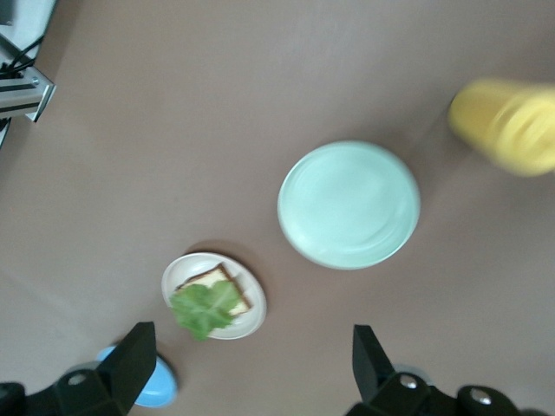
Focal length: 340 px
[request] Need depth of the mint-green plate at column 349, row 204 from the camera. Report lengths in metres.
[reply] about 0.505 m
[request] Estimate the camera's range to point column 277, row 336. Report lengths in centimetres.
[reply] about 66.4 cm
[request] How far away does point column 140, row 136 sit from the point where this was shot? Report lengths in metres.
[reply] about 0.540 m
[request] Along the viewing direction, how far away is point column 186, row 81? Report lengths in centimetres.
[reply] about 48.5 cm
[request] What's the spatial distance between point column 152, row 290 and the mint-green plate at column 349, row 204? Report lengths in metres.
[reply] about 0.443 m
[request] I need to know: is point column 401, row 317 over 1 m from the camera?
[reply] no
